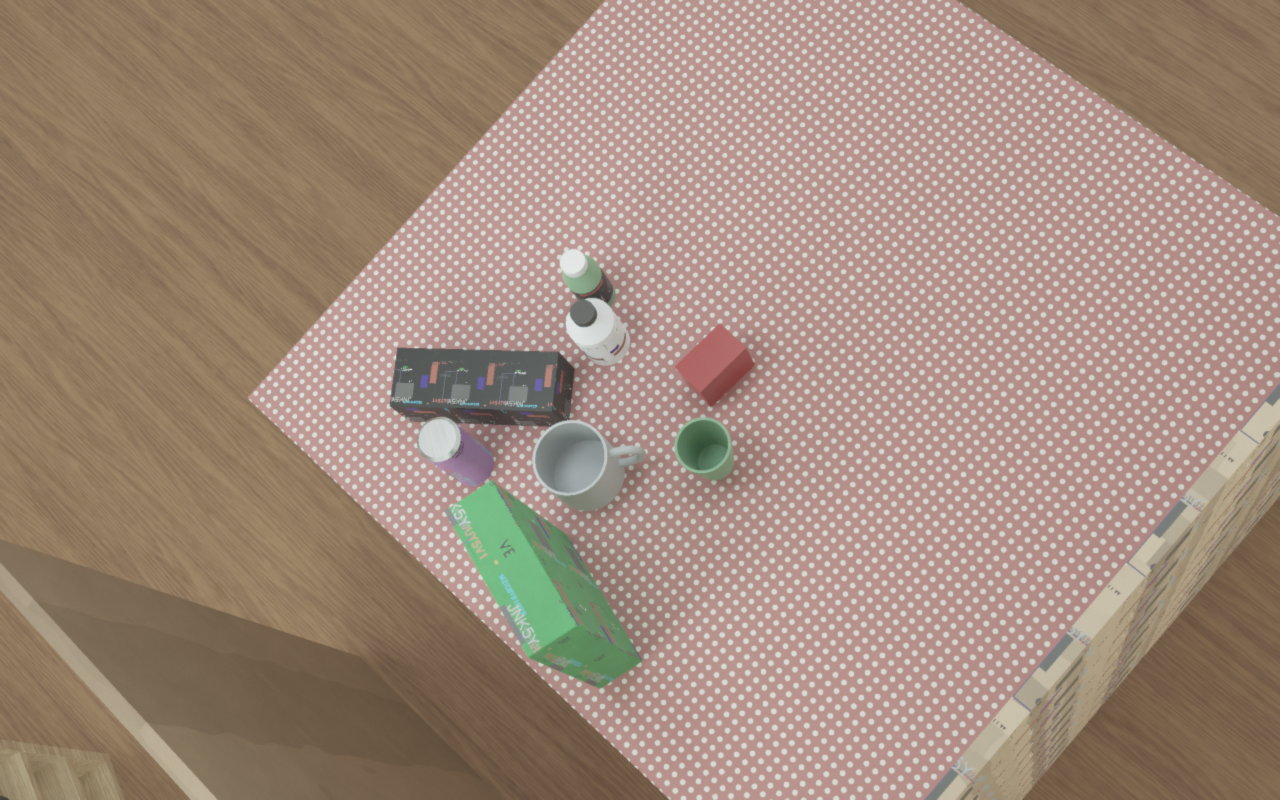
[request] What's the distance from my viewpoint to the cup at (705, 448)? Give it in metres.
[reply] about 1.97m
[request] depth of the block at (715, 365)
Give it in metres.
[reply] about 1.93m
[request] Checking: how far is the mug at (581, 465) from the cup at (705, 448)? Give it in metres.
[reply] about 0.15m
